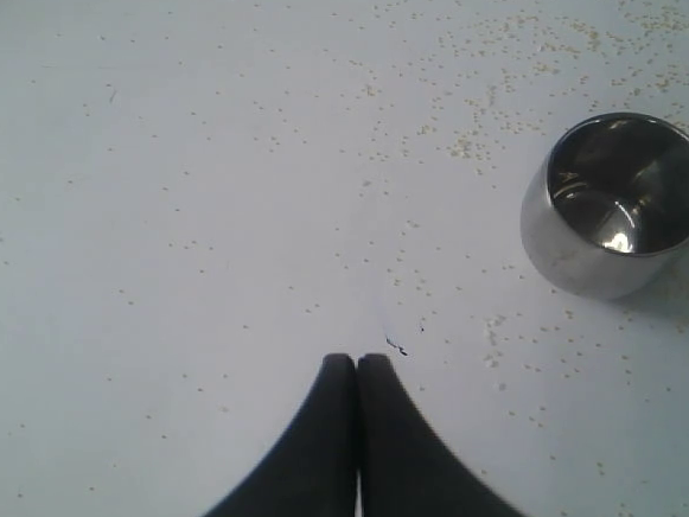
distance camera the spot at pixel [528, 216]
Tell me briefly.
284 millimetres, roughly.

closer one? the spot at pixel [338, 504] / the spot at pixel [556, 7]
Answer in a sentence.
That would be the spot at pixel [338, 504].

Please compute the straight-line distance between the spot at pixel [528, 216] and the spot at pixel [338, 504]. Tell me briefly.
About 238 millimetres.

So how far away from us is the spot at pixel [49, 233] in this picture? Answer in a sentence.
The camera is 361 millimetres from the spot at pixel [49, 233].

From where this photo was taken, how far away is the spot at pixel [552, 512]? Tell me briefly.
Looks like 277 millimetres.

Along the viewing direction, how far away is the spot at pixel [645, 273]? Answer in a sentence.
It's about 257 millimetres away.

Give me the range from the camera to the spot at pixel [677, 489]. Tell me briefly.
Roughly 274 millimetres from the viewpoint.

